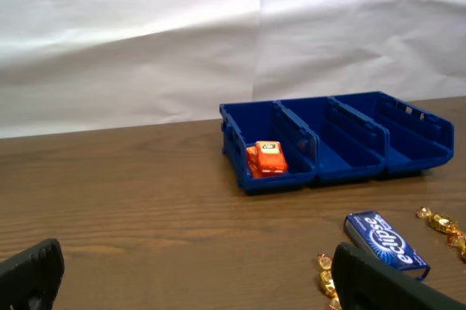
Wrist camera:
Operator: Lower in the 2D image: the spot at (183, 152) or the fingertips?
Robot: The fingertips.
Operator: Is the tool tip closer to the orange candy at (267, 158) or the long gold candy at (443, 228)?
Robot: The orange candy.
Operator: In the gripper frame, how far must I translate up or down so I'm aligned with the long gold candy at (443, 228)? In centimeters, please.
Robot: Down by 14.2 cm.
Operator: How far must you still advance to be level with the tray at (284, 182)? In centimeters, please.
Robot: 25.8 cm.
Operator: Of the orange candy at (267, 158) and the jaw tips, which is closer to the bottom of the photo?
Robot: The jaw tips.
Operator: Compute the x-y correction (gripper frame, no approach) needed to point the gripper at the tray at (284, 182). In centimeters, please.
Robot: Right by 10.8 cm and down by 12.7 cm.
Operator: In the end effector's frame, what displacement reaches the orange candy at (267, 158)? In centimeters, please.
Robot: Right by 8.7 cm, down by 10.3 cm and forward by 28.1 cm.
